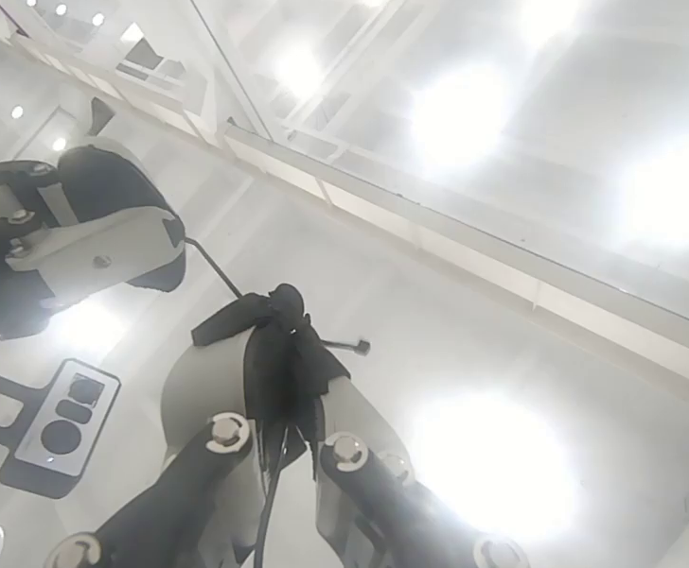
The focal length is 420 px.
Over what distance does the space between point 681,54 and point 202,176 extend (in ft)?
12.87

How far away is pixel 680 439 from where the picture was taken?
7.591 ft

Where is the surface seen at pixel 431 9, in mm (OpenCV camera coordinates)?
(611, -2040, 3678)

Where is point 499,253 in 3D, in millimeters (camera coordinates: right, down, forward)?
(785, -127, 2371)

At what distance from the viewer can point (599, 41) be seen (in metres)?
3.41

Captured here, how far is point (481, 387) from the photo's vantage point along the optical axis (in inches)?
108.12

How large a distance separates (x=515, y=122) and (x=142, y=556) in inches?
142.23

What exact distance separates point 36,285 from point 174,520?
0.14 meters

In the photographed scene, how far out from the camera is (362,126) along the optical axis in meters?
3.55

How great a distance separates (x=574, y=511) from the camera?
220.0 cm

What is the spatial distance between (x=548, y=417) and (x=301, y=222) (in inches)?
97.89

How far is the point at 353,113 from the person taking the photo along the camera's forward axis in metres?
3.56

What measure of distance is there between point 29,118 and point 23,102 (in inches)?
12.59

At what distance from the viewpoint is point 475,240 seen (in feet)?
8.10

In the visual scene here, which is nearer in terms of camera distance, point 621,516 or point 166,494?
point 166,494

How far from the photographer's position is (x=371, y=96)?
12.006 feet

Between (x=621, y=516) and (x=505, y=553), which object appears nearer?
(x=505, y=553)

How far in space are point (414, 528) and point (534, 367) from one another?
2936 millimetres

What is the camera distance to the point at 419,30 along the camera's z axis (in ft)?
12.04

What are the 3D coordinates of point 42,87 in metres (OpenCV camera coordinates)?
(-4.143, -2.617, 5.708)
